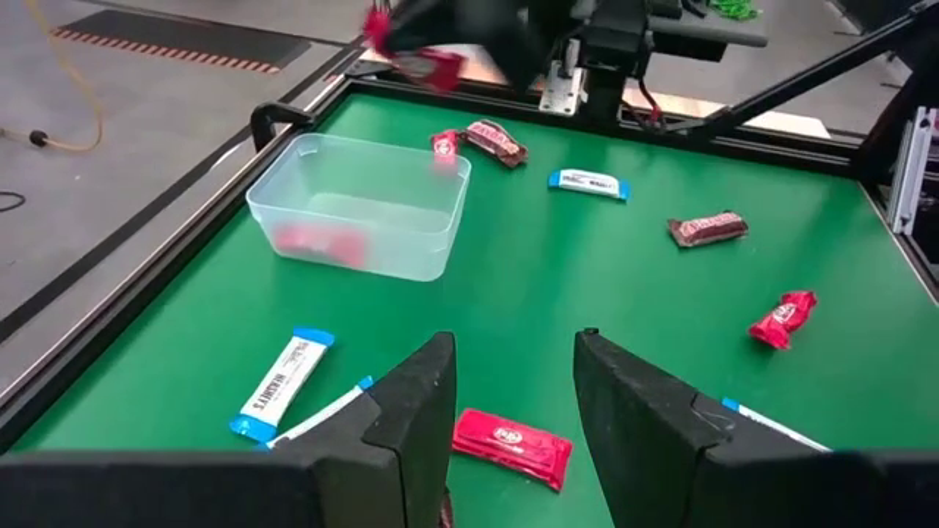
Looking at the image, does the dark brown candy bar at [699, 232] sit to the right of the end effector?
Yes.

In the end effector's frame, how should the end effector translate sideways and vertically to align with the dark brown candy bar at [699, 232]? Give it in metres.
0.22 to the right / 0.08 down

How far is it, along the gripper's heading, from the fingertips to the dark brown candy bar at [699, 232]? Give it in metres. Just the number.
0.38

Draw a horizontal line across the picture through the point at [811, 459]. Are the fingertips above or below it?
Above.

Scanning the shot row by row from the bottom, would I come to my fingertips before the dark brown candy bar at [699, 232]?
Yes.

